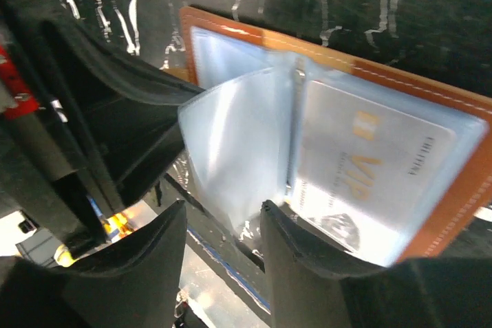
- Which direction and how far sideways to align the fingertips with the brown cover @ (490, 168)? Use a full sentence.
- The left/right gap between the gripper fingers and the brown cover measures 3.4 inches to the right.
